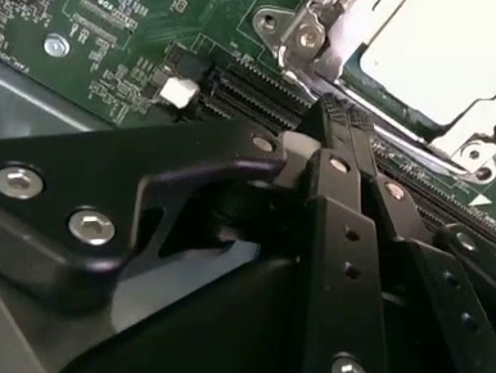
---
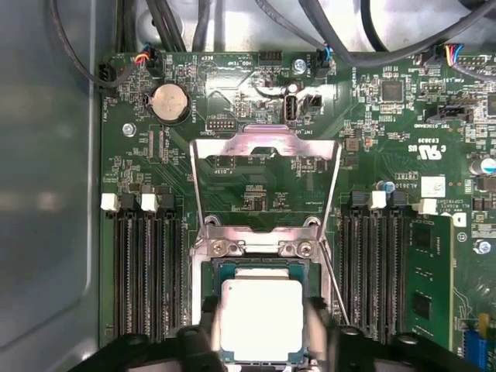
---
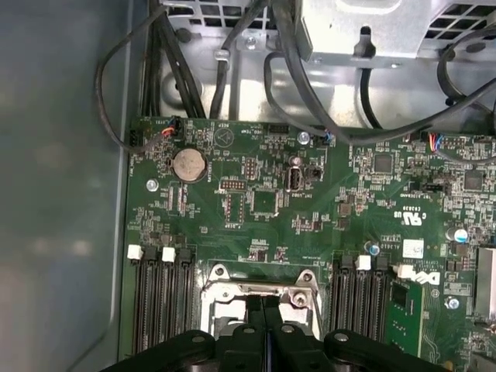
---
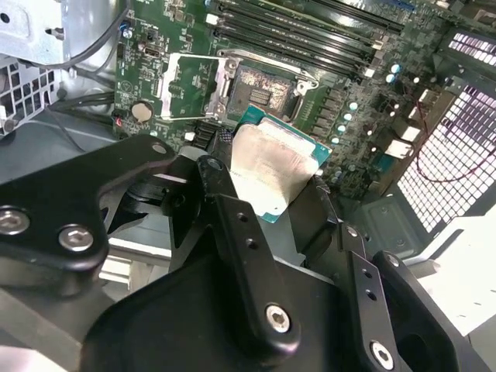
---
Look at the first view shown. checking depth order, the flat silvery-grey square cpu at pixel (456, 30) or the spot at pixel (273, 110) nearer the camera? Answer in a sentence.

When the flat silvery-grey square cpu at pixel (456, 30) and the spot at pixel (273, 110) are compared by distance to the camera, the closer is the flat silvery-grey square cpu at pixel (456, 30).

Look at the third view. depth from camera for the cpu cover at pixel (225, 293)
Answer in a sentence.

In camera coordinates, the cpu cover at pixel (225, 293) has a depth of 19.0 centimeters.

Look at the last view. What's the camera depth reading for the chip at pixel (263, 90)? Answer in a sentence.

The chip at pixel (263, 90) is at a depth of 30.3 centimeters.

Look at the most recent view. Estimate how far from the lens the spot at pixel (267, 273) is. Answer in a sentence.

The spot at pixel (267, 273) appears at a camera distance of 7.2 centimeters.

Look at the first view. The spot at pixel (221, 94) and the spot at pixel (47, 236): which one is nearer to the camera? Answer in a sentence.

From the camera's viewpoint, the closer of the spot at pixel (221, 94) and the spot at pixel (47, 236) is the spot at pixel (47, 236).

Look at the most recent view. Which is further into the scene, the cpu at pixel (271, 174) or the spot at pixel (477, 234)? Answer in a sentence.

Out of the cpu at pixel (271, 174) and the spot at pixel (477, 234), the one further from the camera is the spot at pixel (477, 234).

